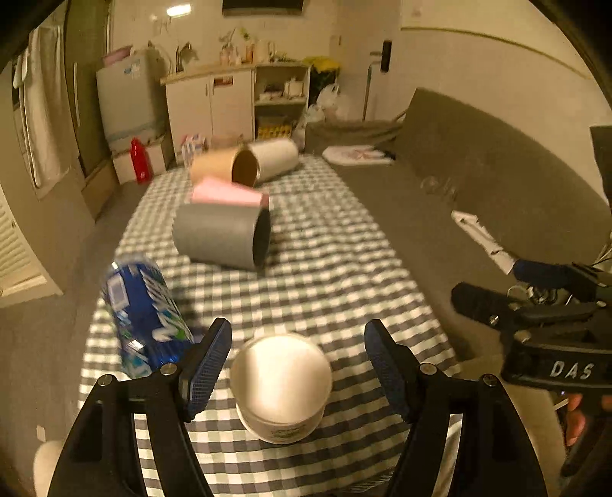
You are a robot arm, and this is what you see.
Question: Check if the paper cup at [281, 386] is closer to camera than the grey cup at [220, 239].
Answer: Yes

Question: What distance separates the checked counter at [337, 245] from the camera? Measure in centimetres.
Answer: 29.6 centimeters

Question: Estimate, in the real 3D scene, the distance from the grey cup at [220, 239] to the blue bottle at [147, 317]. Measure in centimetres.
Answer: 10.9 centimeters

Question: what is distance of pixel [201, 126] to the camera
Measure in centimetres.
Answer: 158.6 centimeters

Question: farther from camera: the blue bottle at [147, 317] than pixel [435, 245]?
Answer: No

